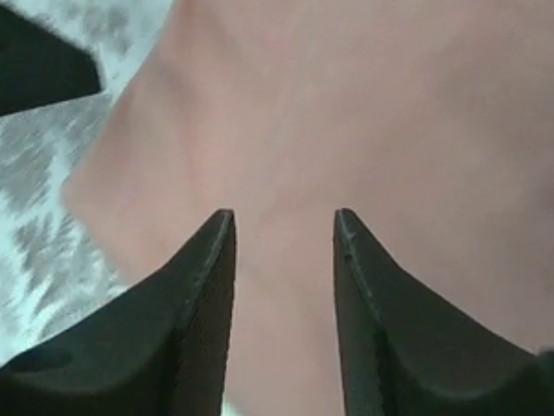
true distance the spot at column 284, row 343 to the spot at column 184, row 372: 21.4 cm
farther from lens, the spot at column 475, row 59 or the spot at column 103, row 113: the spot at column 103, row 113
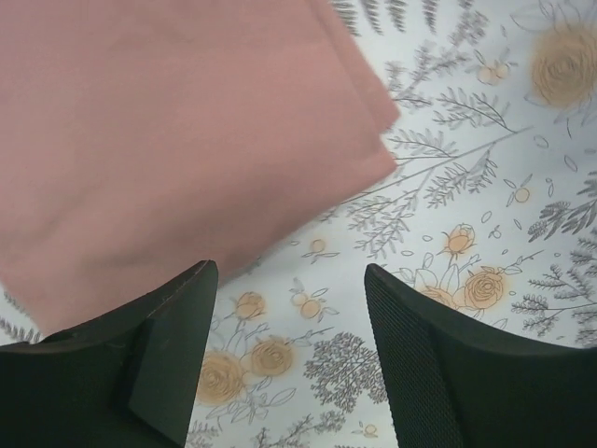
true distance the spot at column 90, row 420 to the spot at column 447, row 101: 22.4 cm
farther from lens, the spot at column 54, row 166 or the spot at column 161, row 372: the spot at column 54, row 166
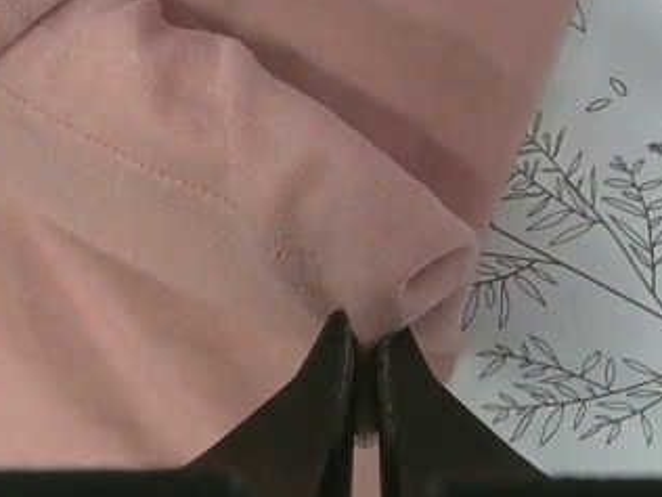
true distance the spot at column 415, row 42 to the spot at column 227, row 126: 4.8 cm
